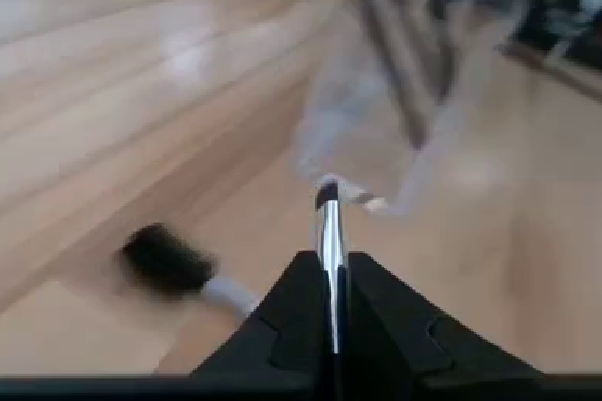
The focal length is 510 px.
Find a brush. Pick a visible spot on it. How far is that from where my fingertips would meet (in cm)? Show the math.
Where the fingertips would meet: pixel (334, 279), depth ≈ 11.0 cm
Brush: pixel (175, 270), depth ≈ 15.5 cm
Ahead = object depth − fingertip depth = 15.5 − 11.0 = 4.5 cm
Right of the fingertips ≈ -4.4 cm
Down from the fingertips ≈ 0.5 cm
Distance = √(ahead² + right² + down²) = √(4.5² + (-4.4)² + 0.5²) = 6.3 cm
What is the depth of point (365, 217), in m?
0.210
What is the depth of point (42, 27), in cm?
26.6
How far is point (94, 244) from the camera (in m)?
0.159
